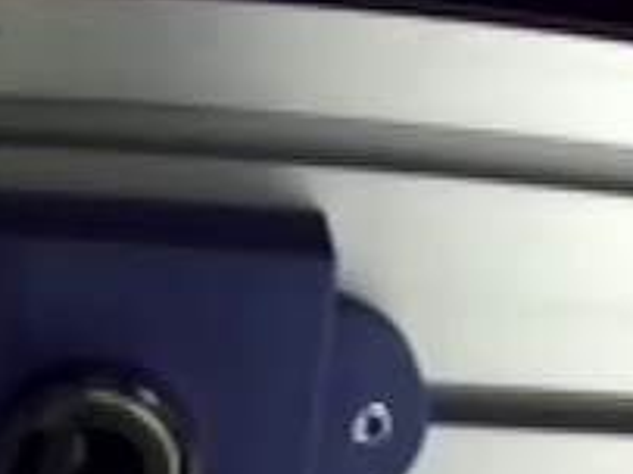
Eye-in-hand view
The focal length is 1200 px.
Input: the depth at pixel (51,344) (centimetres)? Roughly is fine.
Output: 19
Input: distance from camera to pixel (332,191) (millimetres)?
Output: 217
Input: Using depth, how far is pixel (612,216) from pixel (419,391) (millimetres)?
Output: 49
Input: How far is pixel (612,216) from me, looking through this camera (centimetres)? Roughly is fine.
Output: 22
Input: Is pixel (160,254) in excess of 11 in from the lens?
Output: no
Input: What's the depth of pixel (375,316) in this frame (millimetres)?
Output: 219
